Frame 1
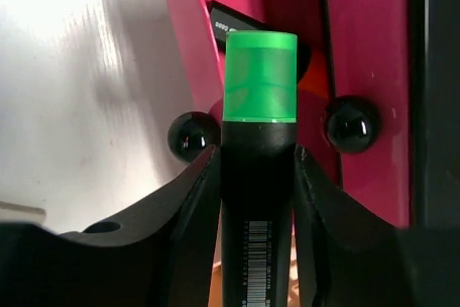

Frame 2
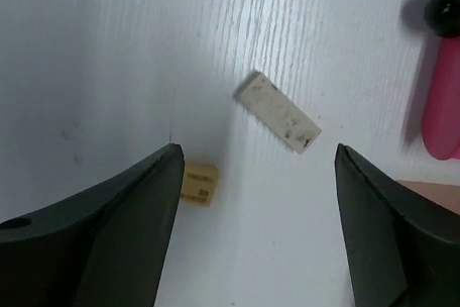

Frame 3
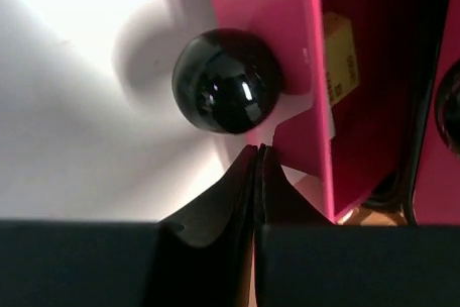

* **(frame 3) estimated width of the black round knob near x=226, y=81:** 3.0 centimeters
